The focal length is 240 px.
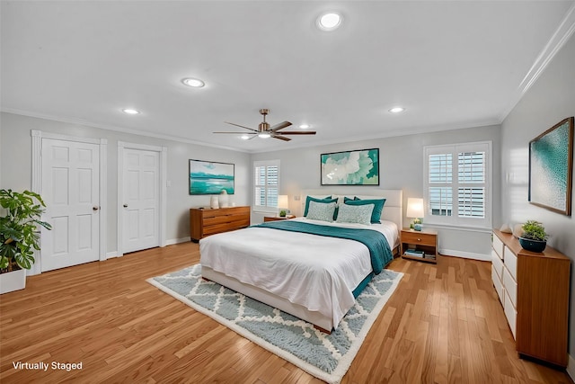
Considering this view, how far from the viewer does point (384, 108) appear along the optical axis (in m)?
3.31

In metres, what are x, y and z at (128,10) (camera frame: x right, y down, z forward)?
(-0.98, -1.12, 1.48)

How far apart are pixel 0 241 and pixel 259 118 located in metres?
3.64

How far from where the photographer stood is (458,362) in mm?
1782

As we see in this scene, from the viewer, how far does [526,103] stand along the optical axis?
8.50 feet

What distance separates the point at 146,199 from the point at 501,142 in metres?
6.43

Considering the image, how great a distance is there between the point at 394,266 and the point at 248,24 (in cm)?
381

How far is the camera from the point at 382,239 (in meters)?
3.47

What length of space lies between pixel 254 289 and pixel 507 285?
246 centimetres

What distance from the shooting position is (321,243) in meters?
2.92

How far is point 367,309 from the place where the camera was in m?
2.51

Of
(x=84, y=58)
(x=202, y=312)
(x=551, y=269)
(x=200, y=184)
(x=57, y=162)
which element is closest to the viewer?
(x=551, y=269)

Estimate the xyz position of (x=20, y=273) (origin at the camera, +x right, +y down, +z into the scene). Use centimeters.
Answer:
(-338, 103, 301)

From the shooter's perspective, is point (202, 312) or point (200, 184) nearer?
point (202, 312)

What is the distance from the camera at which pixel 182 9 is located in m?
1.46

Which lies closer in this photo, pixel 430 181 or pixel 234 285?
pixel 234 285

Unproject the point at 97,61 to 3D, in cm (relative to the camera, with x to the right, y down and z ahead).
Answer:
(-166, -114, 208)

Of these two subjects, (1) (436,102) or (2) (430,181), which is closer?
(1) (436,102)

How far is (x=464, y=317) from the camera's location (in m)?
2.38

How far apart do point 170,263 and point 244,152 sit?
3.83m

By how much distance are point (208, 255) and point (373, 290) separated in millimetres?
2137

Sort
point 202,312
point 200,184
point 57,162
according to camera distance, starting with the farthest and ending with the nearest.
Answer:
point 200,184, point 57,162, point 202,312

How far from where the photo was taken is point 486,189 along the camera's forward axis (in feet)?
13.0
